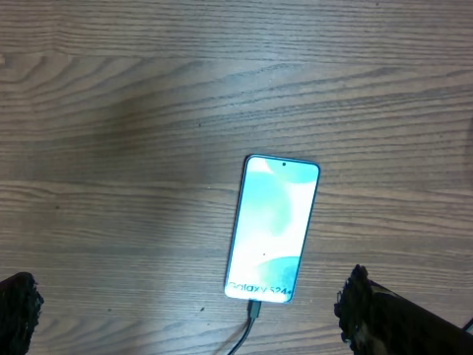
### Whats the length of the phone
15.8 centimetres.

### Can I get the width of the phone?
7.4 centimetres.

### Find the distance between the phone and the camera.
31.9 centimetres.

